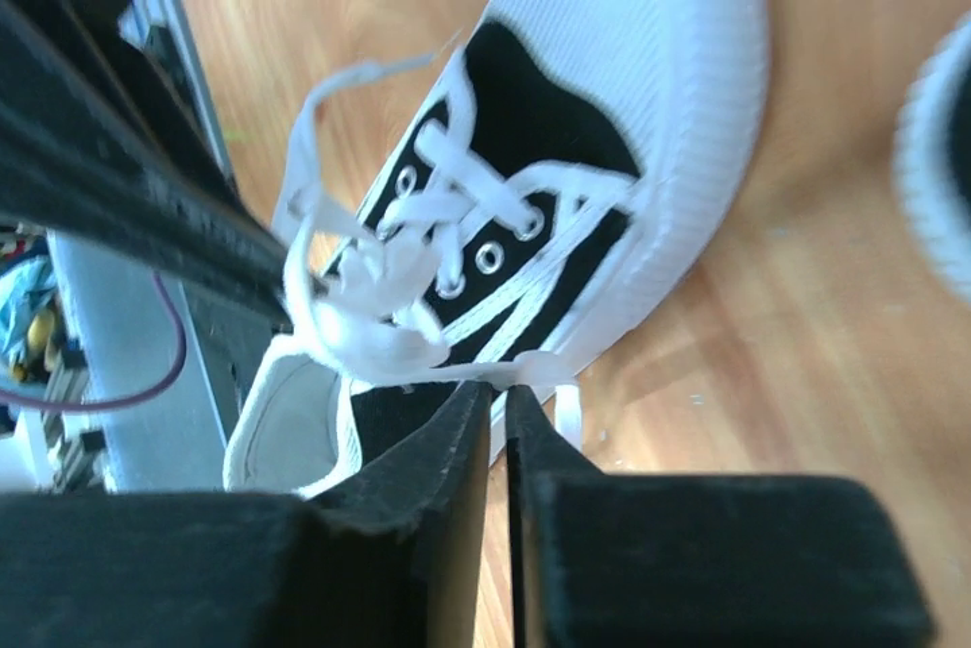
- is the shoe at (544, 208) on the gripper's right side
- yes
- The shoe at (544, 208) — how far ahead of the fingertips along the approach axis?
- about 1.8 inches
